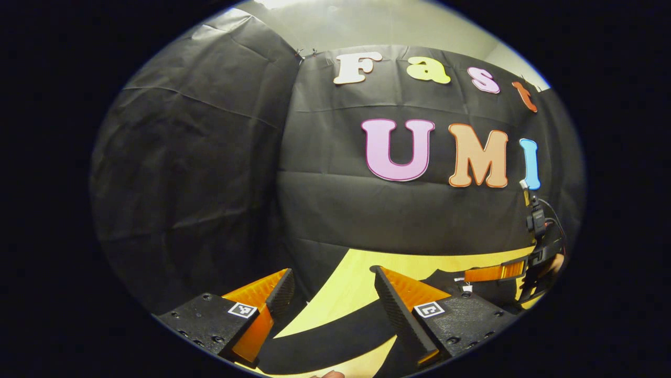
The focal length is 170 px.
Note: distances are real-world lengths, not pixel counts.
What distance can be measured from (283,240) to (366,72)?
110.0 centimetres

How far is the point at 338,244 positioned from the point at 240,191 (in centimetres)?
48.6

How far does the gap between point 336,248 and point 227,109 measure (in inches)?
30.18

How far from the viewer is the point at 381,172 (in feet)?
2.159

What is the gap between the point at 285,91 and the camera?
0.703 m

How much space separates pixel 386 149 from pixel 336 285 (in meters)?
0.595

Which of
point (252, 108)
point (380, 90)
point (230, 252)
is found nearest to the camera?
point (230, 252)

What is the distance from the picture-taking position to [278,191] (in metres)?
0.802

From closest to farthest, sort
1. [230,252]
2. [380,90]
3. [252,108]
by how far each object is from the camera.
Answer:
[230,252] → [252,108] → [380,90]

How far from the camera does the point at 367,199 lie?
674mm

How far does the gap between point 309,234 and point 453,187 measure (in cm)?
68.3

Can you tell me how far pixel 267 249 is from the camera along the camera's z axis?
703 mm

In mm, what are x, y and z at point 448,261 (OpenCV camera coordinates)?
(426, 298, 465)

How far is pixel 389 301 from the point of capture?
8.8cm

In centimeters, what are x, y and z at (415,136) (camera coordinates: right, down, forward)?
(32.7, -25.3, 58.7)

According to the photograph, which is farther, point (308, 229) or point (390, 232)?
point (308, 229)

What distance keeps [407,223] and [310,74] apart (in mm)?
1054

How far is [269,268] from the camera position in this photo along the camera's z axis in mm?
690

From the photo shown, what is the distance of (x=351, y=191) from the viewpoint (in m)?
0.697

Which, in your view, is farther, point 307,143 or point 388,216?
point 307,143

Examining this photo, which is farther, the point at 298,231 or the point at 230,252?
the point at 298,231

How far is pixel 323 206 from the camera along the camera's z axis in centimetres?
73.6

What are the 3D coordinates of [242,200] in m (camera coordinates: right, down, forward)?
(-0.339, 0.036, 0.534)
